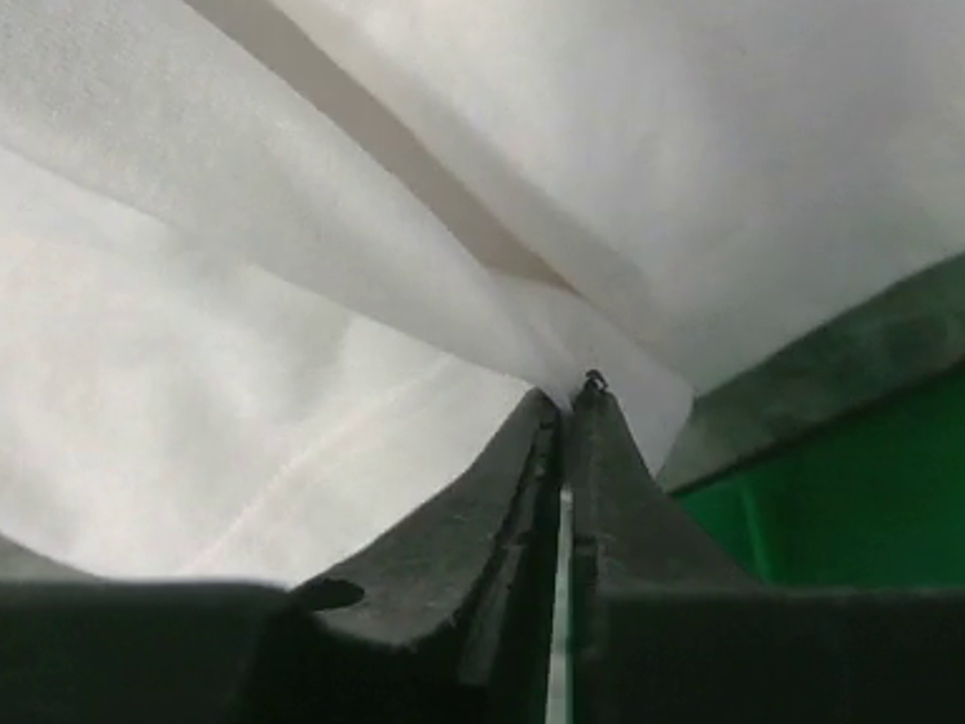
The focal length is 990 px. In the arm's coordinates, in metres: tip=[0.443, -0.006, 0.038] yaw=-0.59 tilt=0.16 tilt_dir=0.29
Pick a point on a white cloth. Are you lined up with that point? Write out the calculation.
White cloth: pixel (772, 1)
Going straight down, the gripper lands at: (567, 371)
Offset right in the image ≈ 0.030 m
Offset up in the image ≈ 0.055 m
Image right, in the arm's axes = (cos(yaw), sin(yaw)) = (cos(-0.59), sin(-0.59)) = (0.831, -0.556)
Image up, in the arm's axes = (-sin(yaw), cos(yaw)) = (0.556, 0.831)
Move = offset right × image right + offset up × image up = 0.030 × (0.831, -0.556) + 0.055 × (0.556, 0.831) = (0.056, 0.029) m
Goal = tip + move = (0.443, -0.006) + (0.056, 0.029) = (0.499, 0.023) m
Length of the move = √(0.056² + 0.029²) = 0.063 m
Lined up (within 0.02 m)? 0.063 ≥ 0.02, so no
